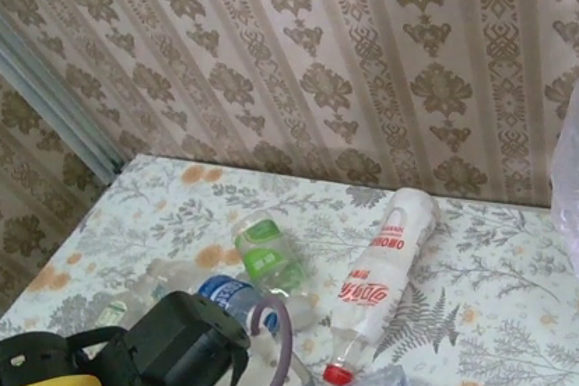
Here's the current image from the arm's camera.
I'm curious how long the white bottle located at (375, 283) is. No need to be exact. approx. 23 cm
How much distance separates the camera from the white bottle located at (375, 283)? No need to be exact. approx. 58 cm
